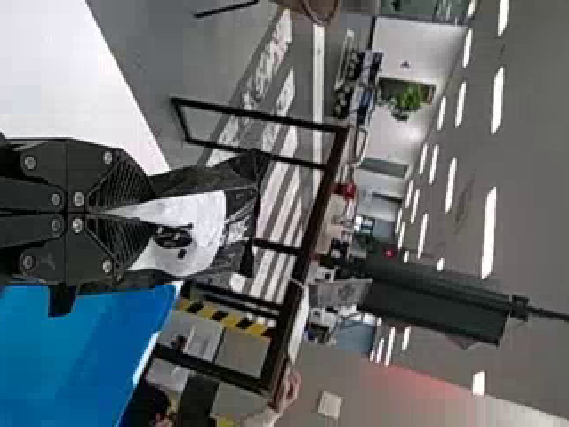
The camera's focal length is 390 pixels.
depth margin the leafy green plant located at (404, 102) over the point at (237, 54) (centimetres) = 607
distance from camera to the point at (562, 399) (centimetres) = 266
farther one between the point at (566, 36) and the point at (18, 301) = point at (566, 36)
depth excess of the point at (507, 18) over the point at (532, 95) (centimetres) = 176
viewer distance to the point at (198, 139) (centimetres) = 228
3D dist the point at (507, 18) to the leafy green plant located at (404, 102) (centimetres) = 263
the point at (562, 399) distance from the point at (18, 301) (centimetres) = 335
